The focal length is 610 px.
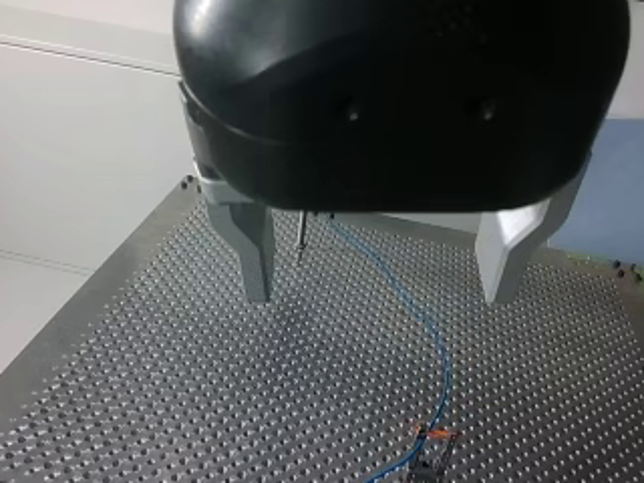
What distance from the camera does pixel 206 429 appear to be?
0.646m

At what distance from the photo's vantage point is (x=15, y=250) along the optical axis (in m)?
1.948

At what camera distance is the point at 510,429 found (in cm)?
69.5

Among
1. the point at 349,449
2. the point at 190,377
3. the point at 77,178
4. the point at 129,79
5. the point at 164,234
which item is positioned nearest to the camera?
the point at 349,449

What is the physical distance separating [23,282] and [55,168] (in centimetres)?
39.7

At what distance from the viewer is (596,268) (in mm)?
1024

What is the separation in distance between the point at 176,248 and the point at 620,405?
647 mm

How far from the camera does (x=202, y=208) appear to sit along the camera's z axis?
3.414 ft

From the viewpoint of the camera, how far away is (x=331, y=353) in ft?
2.525

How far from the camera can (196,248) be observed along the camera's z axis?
935 mm

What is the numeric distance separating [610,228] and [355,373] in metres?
0.709

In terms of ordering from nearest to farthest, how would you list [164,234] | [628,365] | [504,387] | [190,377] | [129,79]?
[190,377] < [504,387] < [628,365] < [164,234] < [129,79]

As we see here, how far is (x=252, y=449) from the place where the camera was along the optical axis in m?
0.631

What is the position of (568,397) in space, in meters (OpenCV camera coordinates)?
(0.307, 0.194, 0.752)

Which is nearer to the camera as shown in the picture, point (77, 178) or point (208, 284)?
point (208, 284)

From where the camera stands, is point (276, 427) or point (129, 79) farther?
point (129, 79)

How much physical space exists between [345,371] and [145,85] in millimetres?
1078

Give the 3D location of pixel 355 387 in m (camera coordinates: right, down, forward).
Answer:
(0.040, 0.174, 0.724)

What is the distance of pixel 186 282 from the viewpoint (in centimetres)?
85.9

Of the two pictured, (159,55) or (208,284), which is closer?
(208,284)

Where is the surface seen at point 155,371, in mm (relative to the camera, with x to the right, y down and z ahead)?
(-192, 151, 710)

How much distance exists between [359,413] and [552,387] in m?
0.261

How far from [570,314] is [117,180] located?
1277 millimetres
